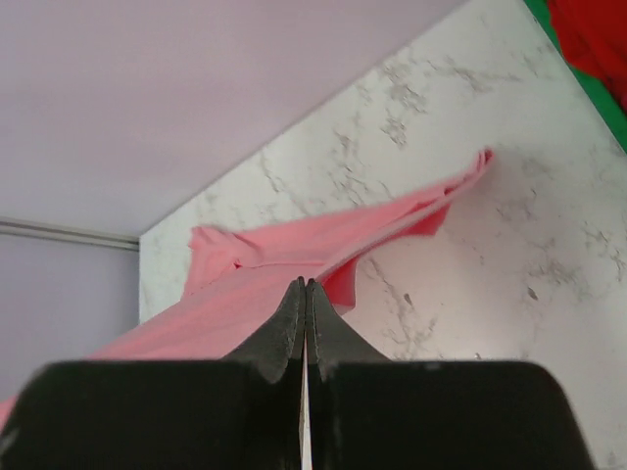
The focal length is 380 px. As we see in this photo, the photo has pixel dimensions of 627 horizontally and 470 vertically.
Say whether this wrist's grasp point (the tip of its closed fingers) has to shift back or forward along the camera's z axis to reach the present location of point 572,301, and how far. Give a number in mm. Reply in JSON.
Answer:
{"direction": "forward", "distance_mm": 181}

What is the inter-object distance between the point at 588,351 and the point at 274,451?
0.358 metres

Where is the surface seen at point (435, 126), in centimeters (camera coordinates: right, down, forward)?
(14.5, -12.8, 44.8)

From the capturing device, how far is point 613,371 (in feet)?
0.998

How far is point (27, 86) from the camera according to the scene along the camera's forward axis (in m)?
0.479

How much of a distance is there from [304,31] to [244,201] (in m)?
0.311

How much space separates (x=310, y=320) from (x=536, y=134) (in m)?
0.368

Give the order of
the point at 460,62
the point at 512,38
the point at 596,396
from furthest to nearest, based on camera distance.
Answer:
the point at 460,62, the point at 512,38, the point at 596,396

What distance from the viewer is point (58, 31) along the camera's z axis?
41.5 cm

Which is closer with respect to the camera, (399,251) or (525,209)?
(525,209)

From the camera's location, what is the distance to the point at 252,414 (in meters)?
0.039

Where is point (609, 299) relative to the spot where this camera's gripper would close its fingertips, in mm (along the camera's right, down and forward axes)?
(248, 31, 164)

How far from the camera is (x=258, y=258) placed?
2.032ft

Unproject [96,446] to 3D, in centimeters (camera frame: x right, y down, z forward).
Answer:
(-1.7, 1.7, 3.0)

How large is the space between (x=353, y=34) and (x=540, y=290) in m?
0.360

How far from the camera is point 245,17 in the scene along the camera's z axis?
42.9 centimetres

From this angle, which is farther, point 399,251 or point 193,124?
point 193,124

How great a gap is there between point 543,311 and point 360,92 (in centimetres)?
36.2

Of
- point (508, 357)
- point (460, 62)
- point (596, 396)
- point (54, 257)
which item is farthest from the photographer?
point (54, 257)

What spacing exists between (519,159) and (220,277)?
486mm

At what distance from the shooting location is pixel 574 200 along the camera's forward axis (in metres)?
0.341

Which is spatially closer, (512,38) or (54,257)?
(512,38)

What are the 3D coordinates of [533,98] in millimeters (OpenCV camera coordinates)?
(221, -137, 378)

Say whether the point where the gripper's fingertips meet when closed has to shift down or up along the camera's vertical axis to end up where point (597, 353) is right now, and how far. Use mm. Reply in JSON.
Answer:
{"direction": "down", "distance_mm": 77}

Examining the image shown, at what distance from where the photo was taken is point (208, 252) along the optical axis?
72.8cm

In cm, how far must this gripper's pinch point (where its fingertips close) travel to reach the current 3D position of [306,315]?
4.1

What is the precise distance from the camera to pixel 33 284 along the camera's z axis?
807 millimetres
